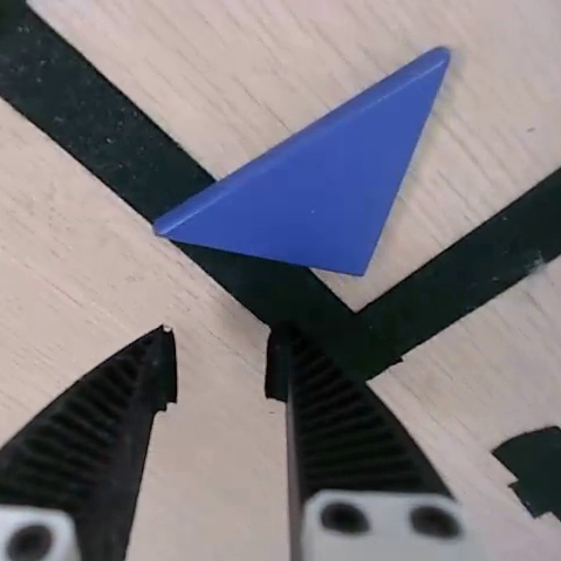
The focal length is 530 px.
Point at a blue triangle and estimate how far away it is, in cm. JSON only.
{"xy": [310, 204], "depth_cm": 11.3}
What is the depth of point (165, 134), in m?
0.11
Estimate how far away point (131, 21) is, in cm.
10.3
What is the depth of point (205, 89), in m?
0.11
